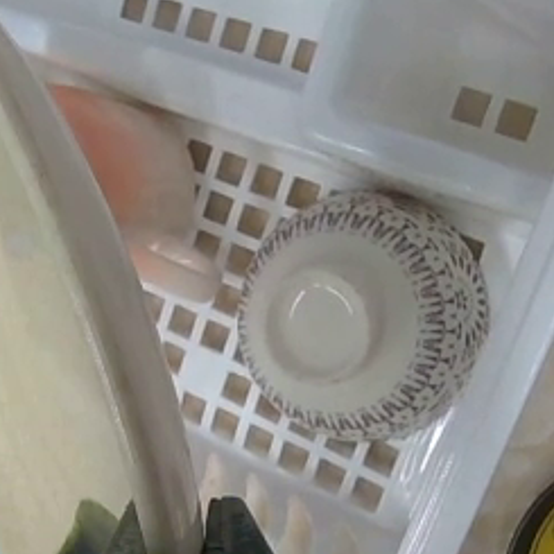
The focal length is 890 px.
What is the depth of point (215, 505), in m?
0.136
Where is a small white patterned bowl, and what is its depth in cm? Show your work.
Pixel: (362, 313)
Opposite edges: (342, 437), (386, 195)
Apparent size = √((386 − 342)² + (437 − 195)²) = 246 px
Actual size ≈ 10.5 cm
Depth = focal length × actual size ÷ apparent size = 890 × 10.5 ÷ 246 = 38.0 cm
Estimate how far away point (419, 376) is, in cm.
36.2
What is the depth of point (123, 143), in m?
0.400
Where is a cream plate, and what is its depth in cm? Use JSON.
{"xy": [21, 297], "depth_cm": 16.7}
